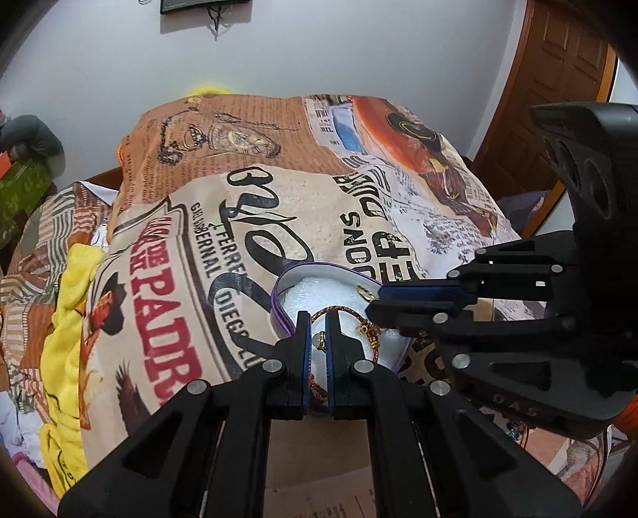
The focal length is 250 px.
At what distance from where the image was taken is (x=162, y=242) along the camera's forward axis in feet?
0.587

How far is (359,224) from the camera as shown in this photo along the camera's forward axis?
238mm

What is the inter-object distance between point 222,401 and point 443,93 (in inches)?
75.87

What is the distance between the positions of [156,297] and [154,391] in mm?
70

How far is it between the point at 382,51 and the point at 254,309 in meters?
1.478

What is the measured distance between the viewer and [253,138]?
1.290 feet

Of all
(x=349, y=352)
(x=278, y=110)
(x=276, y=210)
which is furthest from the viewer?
(x=278, y=110)

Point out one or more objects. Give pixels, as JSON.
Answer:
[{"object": "small ring", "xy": [320, 340]}]

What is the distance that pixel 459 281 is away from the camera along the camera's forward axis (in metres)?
0.120

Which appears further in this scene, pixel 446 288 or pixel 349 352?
pixel 446 288

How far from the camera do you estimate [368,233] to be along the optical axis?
0.235 meters

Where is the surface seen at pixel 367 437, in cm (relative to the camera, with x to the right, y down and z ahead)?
(3.0, 11.5, 12.3)

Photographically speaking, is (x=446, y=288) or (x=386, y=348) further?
(x=386, y=348)

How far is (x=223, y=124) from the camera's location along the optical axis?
381mm

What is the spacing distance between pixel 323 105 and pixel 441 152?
33.3 cm

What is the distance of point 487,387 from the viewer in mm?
62

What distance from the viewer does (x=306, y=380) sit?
0.075 meters

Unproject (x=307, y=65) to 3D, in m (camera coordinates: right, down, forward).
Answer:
(-0.062, -0.963, 0.959)
